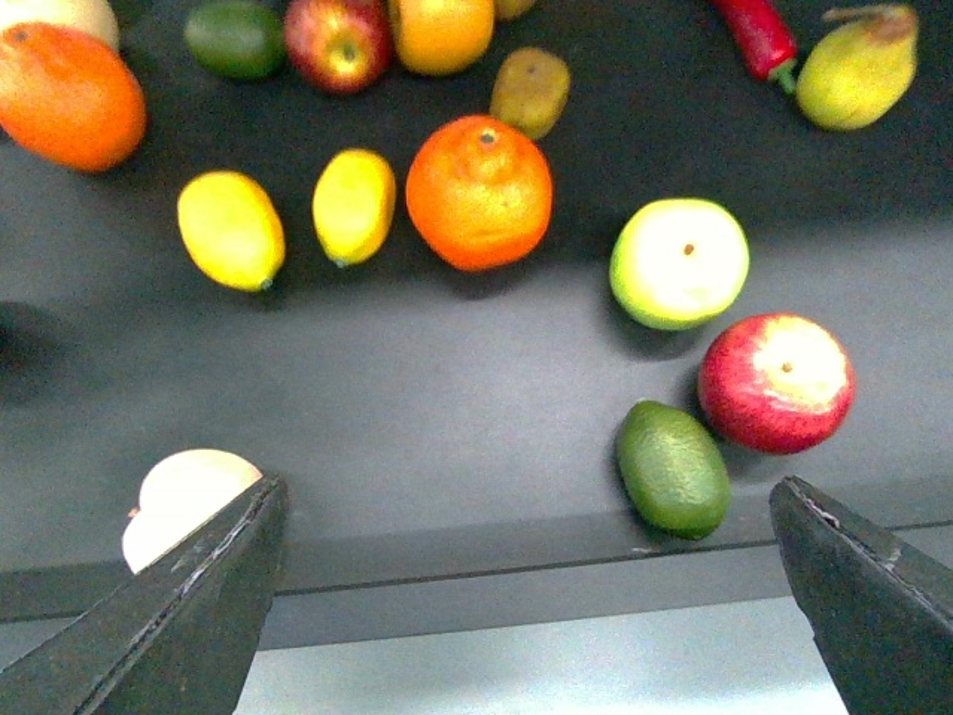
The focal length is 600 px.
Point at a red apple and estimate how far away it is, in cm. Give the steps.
Pixel: (776, 382)
Endpoints: (777, 313), (777, 453)
Apparent size = 453 - 313 = 140 px
True size ≈ 8.3 cm
Depth = focal length * true size / apparent size = 600 * 8.3 / 140 = 35.6 cm
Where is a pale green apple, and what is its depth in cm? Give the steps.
Pixel: (679, 262)
Endpoints: (609, 265), (749, 265)
Apparent size = 749 - 609 = 140 px
True size ≈ 8.6 cm
Depth = focal length * true size / apparent size = 600 * 8.6 / 140 = 36.9 cm
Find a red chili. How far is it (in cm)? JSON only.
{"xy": [760, 33], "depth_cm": 47.0}
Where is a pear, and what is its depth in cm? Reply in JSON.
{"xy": [856, 67], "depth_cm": 41.6}
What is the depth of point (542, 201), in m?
0.38
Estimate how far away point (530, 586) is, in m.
0.32
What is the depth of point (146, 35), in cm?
51.5
